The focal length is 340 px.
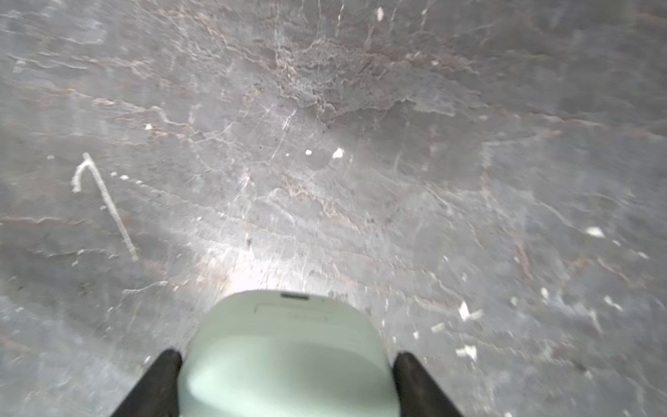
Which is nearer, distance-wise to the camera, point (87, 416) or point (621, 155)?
point (621, 155)

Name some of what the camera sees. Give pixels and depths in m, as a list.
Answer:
- mint green charging case (288,374): 0.091 m

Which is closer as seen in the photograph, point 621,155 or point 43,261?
point 621,155

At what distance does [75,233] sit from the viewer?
203 millimetres

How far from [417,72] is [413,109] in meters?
0.02

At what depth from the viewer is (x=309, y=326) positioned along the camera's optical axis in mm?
93

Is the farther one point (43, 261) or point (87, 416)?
point (87, 416)

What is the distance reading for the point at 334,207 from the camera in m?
0.20

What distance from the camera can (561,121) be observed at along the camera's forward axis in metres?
0.18

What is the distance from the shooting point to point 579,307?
210mm

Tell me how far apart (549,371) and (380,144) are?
0.517ft

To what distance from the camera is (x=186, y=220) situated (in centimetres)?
19.9

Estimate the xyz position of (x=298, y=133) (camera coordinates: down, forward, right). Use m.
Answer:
(-0.039, 0.185, -0.021)

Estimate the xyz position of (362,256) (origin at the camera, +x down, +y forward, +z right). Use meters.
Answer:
(0.026, 0.204, 0.015)

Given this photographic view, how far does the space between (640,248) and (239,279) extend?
0.712 feet

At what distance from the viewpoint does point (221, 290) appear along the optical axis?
21.2cm

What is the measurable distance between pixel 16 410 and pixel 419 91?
357 millimetres

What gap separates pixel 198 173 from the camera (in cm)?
19.1
